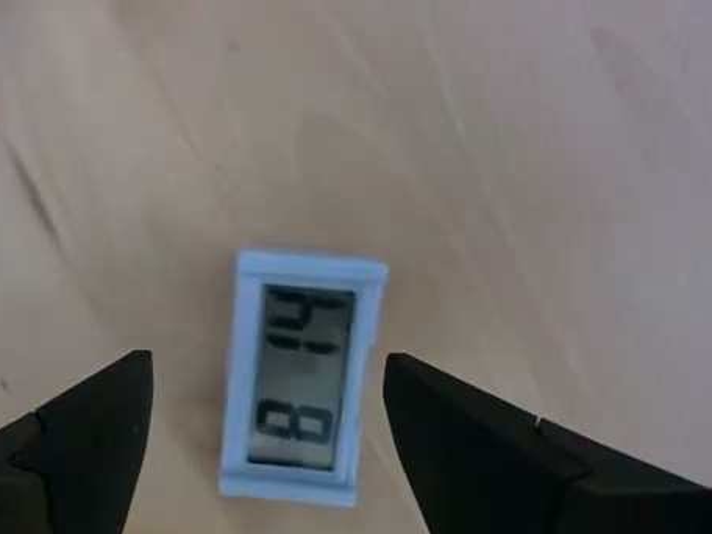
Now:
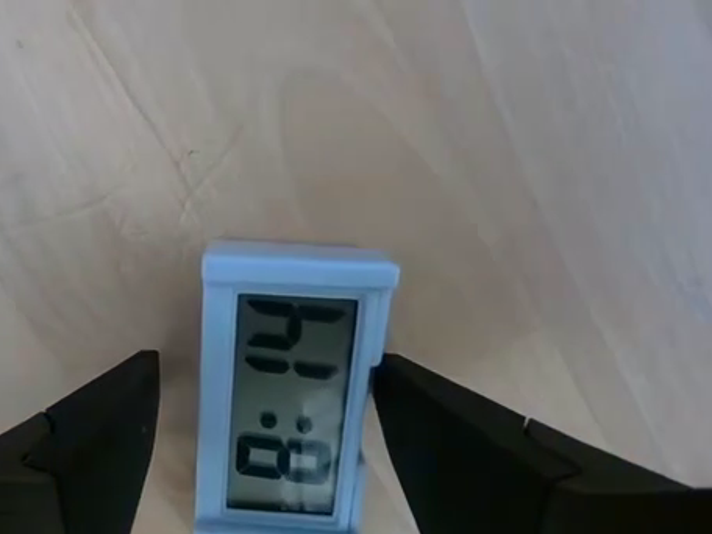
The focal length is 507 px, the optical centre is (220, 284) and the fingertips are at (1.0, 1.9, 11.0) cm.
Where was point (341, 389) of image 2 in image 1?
[341, 364]
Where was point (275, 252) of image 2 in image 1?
[292, 253]
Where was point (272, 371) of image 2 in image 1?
[287, 347]
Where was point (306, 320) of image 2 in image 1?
[315, 307]
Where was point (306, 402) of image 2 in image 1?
[314, 374]
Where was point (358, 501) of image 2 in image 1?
[354, 460]
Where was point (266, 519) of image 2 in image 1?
[279, 472]
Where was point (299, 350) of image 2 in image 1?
[309, 331]
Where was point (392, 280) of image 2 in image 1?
[382, 276]
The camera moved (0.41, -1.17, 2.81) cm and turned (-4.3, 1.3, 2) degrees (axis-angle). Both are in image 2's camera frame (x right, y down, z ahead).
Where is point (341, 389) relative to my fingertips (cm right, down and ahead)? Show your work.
Match in image 1: (341, 364)
Lens distortion: small
Corrected for the turn = (341, 364) rotated by (4.3, -1.3, -2) degrees = (330, 321)
Shift in y = 321 − 389 = -68 px
Pixels from centre = 321 − 284 = 37 px
Depth = (focal length × move down − pixels from centre × move ahead) / shift = (507 × (-1.17) − 37 × 2.81) / (-68) = (-593.19 − 103.97) / (-68) = -697.16 / (-68) = 10.3 cm
Right of the camera = (x − centre x) × depth / focal length = (341 − 220) × 10.3 / 507 = 2.5 cm
Down from the camera = (y − centre y) × depth / focal length = (389 − 284) × 10.3 / 507 = 2.1 cm
From the fingertips = (right, down, depth) − fingertips = (2.5, 2.1, 10.3) − (1.0, 1.9, 11.0) = (1.5, 0.2, -0.7) cm
Between the fingers? yes
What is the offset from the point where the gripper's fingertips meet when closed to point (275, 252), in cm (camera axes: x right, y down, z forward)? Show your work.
Match in image 1: (292, 253)
Lens distortion: small
Corrected for the turn = (292, 253) rotated by (4.3, -1.3, -2) degrees = (279, 212)
Shift in y = 212 − 252 = -40 px
Pixels from centre = 212 − 284 = -72 px
Depth = (focal length × move down − pixels from centre × move ahead) / shift = (507 × (-1.17) − (-72) × 2.81) / (-40) = (-593.19 − (-202.32)) / (-40) = -390.87 / (-40) = 9.8 cm
Right of the camera = (x − centre x) × depth / focal length = (275 − 220) × 9.8 / 507 = 1.1 cm
Down from the camera = (y − centre y) × depth / focal length = (252 − 284) × 9.8 / 507 = -0.6 cm
From the fingertips = (right, down, depth) − fingertips = (1.1, -0.6, 9.8) − (1.0, 1.9, 11.0) = (0.1, -2.5, -1.2) cm
Between the fingers? no
